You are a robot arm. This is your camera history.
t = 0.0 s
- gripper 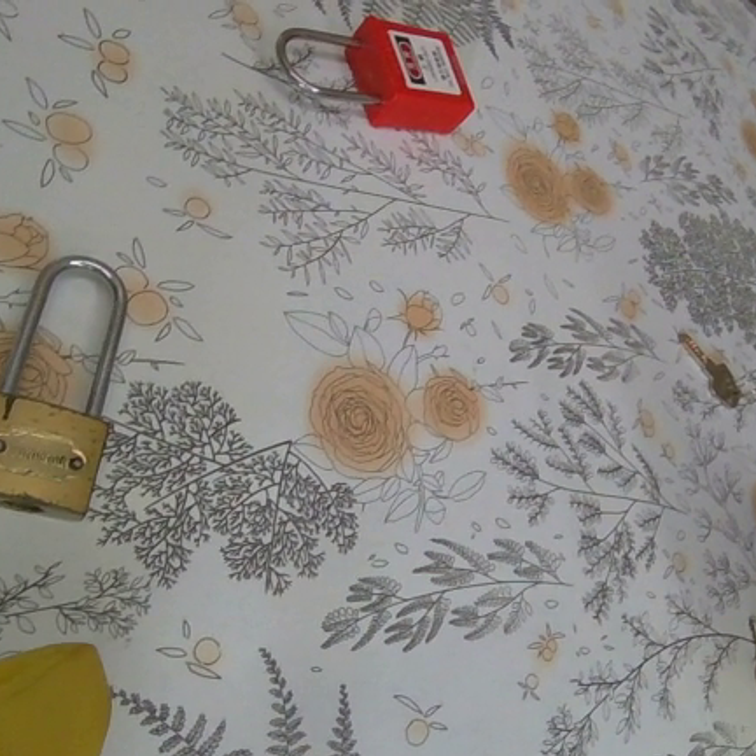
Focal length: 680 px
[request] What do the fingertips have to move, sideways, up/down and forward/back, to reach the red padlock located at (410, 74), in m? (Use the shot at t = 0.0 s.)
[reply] Left by 0.006 m, then up by 0.078 m, then forward by 0.241 m.
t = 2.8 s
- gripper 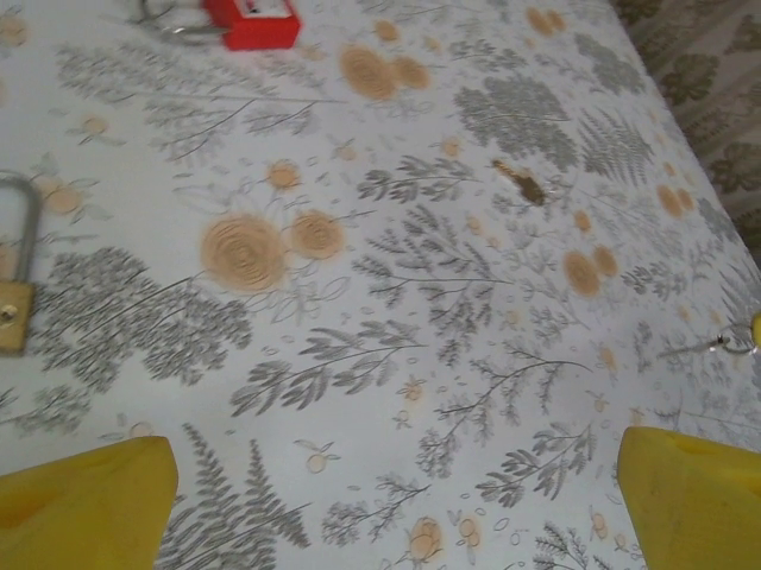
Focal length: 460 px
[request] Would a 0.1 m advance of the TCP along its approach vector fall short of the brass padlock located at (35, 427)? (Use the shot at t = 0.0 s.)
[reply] No.
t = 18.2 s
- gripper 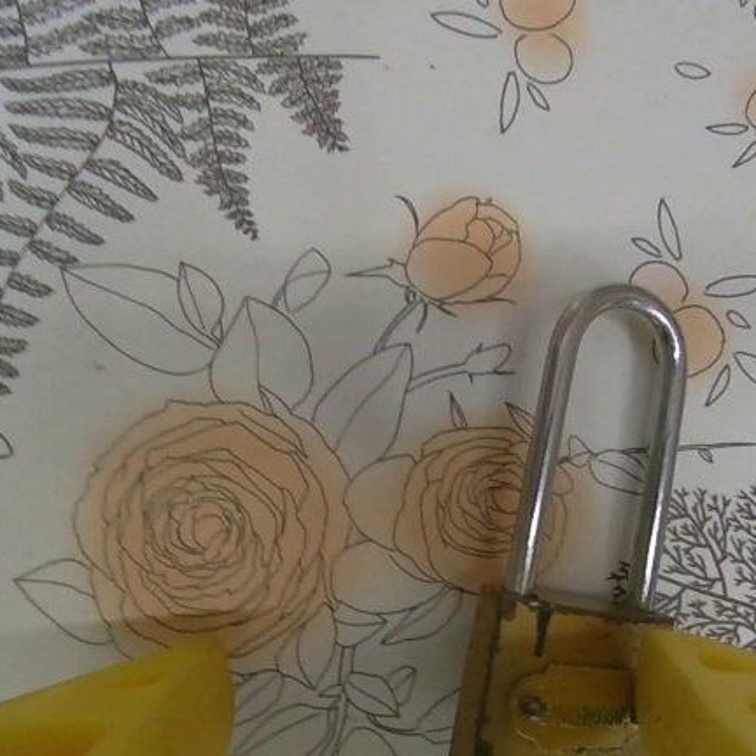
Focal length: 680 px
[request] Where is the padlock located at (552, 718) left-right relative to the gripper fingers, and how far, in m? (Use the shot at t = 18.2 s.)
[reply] Right by 0.016 m.
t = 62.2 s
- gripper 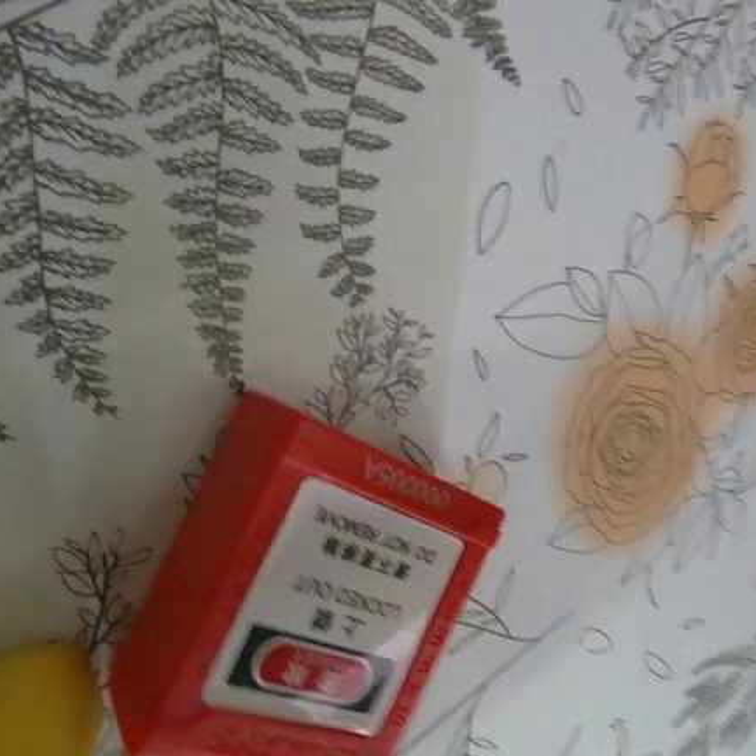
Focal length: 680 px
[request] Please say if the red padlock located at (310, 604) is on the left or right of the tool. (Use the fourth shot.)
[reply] Left.
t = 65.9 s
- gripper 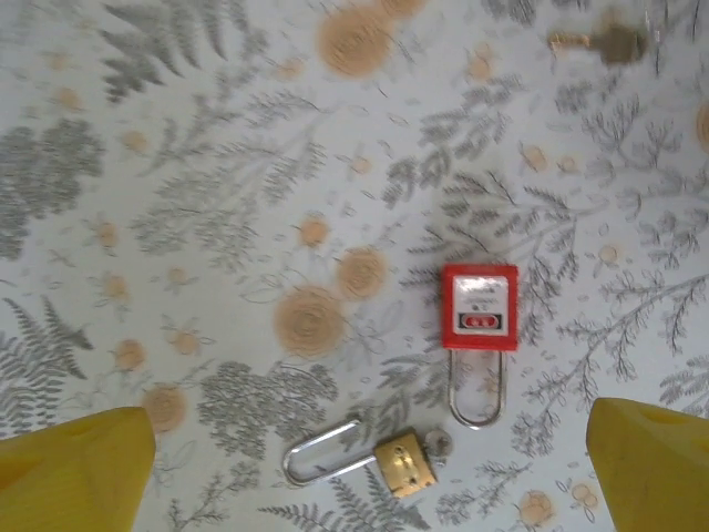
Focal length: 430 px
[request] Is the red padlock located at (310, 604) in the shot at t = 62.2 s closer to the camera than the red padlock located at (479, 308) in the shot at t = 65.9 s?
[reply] Yes.
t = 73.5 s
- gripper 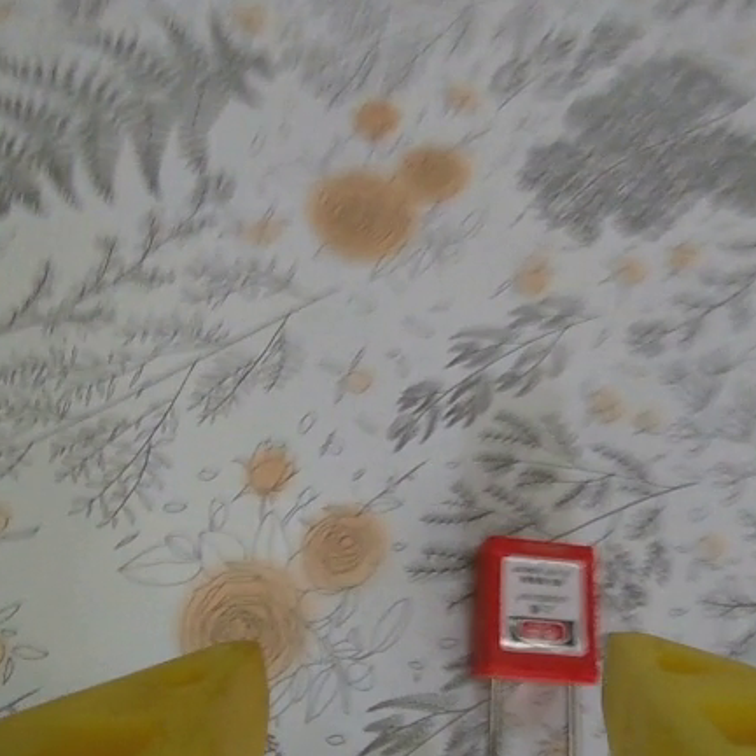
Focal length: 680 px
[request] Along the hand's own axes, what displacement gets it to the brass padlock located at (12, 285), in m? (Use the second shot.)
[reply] Left by 0.136 m, then up by 0.000 m, then forward by 0.078 m.
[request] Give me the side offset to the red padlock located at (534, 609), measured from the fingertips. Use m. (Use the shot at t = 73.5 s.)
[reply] Right by 0.036 m.
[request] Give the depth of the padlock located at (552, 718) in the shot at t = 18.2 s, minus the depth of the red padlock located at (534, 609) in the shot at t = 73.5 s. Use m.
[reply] -0.131 m.
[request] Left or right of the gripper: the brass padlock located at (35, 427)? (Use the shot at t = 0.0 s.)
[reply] Left.
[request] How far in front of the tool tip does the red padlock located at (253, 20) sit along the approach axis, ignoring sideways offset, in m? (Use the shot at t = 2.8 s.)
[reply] 0.230 m.
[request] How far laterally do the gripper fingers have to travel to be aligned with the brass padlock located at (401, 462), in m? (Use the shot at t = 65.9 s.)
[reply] Right by 0.021 m.
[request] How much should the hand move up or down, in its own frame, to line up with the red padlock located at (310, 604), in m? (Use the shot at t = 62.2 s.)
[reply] Up by 0.013 m.
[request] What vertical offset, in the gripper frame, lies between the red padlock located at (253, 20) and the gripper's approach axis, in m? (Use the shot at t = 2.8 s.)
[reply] Up by 0.093 m.
